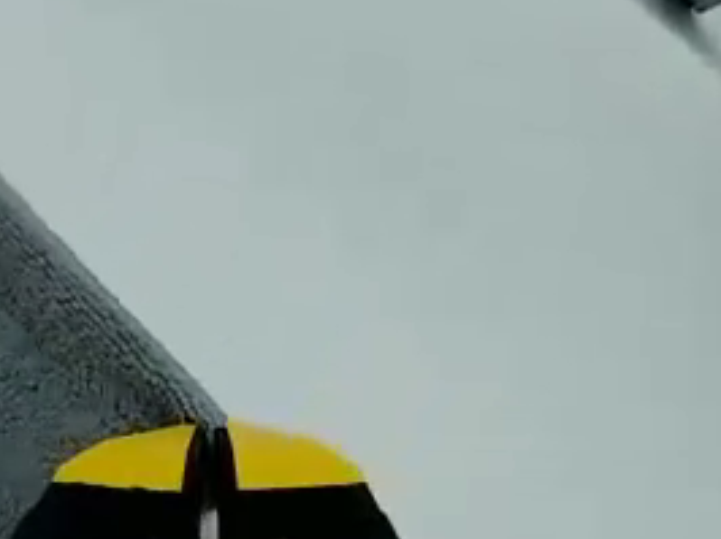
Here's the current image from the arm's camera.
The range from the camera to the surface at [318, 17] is 224 mm.
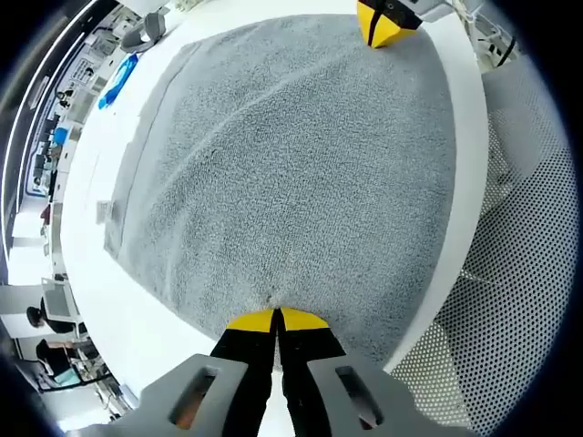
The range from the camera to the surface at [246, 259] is 129 mm.
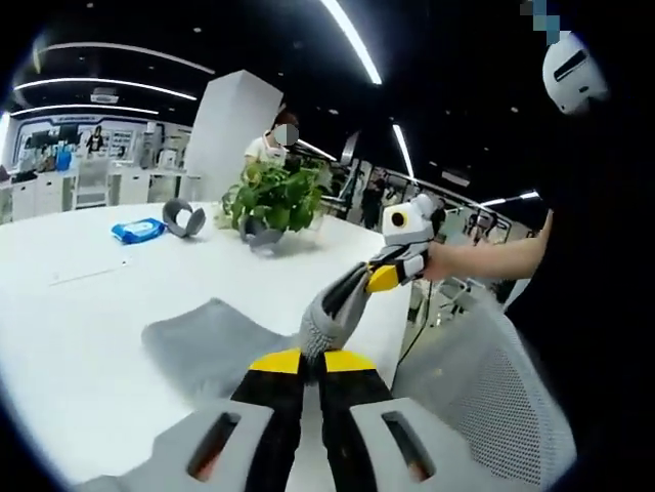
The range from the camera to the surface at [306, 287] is 544 mm.
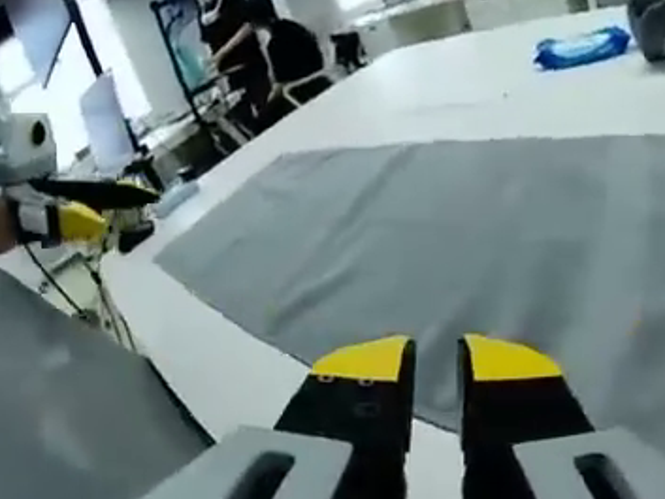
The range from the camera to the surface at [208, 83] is 1957 mm.
